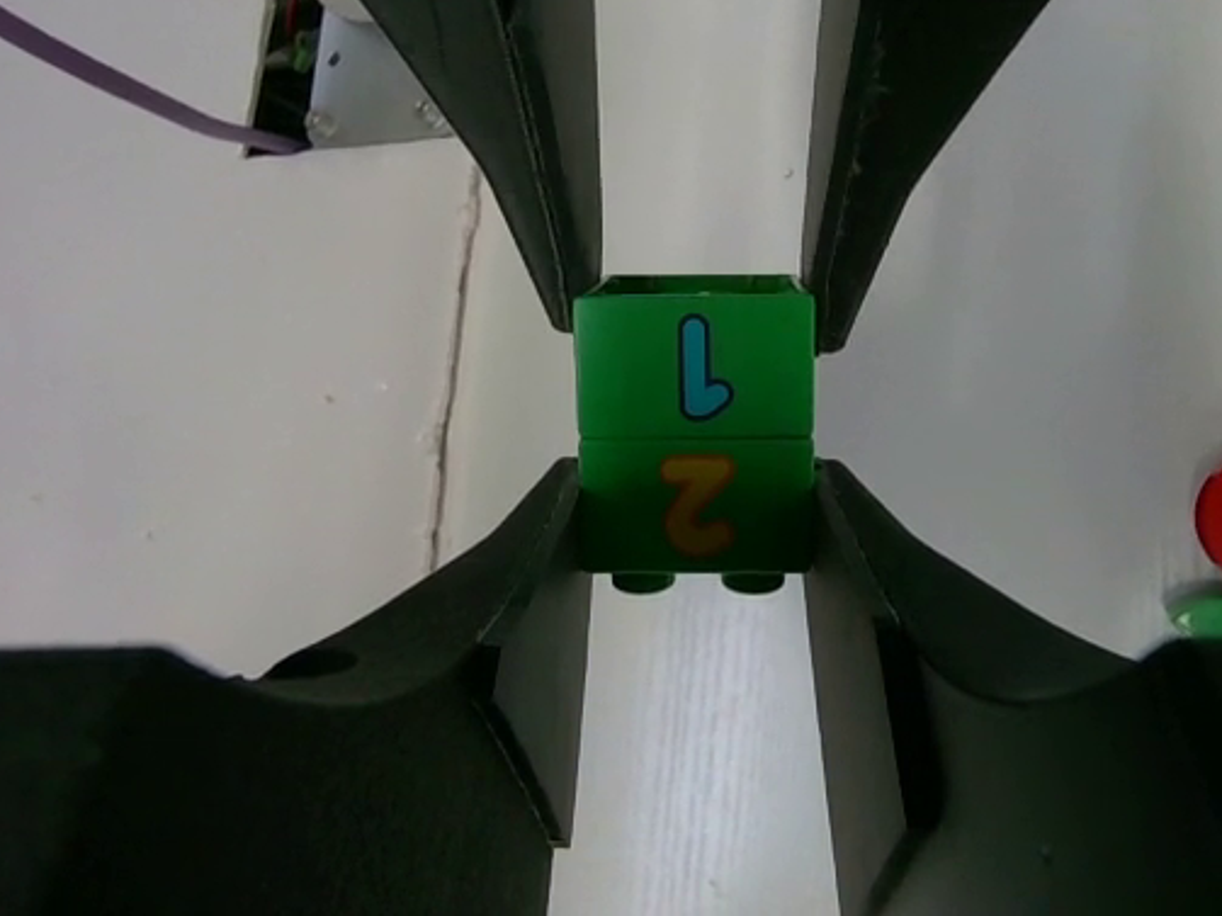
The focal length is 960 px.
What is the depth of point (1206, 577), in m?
0.267
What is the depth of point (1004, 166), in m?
0.307
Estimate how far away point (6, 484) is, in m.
0.467
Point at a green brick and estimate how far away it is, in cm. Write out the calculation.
Position in the image: (681, 355)
Endpoints: (576, 358), (812, 358)
Apparent size = 812 − 576 = 236 px
Actual size ≈ 3.2 cm
Distance from the camera = focal length × actual size / apparent size = 960 × 3.2 / 236 = 13.0 cm
